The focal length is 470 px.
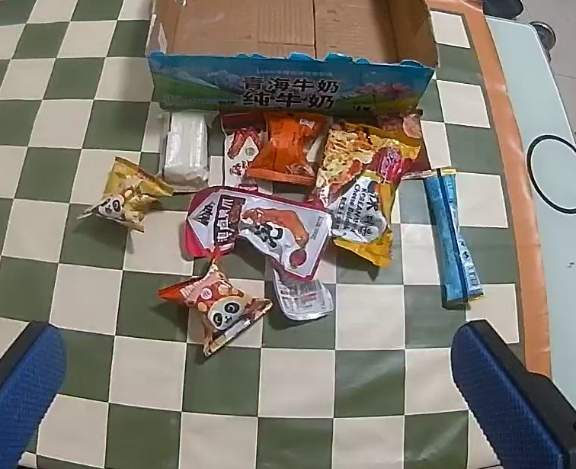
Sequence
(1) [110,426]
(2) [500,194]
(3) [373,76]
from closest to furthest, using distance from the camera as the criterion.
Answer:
(1) [110,426] → (3) [373,76] → (2) [500,194]

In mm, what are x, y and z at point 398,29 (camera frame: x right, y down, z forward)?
(167, -298, 631)

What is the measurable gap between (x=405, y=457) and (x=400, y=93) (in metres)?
0.43

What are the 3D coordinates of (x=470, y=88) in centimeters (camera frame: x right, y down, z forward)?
(27.8, -21.2, 64.3)

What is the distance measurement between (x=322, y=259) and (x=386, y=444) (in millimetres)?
224

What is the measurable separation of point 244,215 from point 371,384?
0.777 feet

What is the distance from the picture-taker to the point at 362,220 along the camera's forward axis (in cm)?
51.9

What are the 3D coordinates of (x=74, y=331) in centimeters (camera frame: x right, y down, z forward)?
(-23.6, 11.3, 47.7)

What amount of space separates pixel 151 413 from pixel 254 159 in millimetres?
311

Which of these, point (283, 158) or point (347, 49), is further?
point (347, 49)

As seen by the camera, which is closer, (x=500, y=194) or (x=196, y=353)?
(x=196, y=353)

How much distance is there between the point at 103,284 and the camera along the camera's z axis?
499 mm

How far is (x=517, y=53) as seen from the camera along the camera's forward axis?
687mm

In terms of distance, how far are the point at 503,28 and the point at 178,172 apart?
61.0 cm

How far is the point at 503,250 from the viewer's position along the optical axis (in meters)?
0.56

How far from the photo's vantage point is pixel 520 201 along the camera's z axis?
588 mm

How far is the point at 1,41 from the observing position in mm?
594

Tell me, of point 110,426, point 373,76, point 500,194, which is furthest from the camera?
point 500,194

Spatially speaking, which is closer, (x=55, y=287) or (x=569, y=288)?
(x=55, y=287)

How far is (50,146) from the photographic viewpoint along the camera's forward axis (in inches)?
21.53

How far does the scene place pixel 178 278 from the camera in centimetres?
51.0

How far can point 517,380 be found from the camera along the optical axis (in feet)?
0.31

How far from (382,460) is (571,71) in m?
1.91
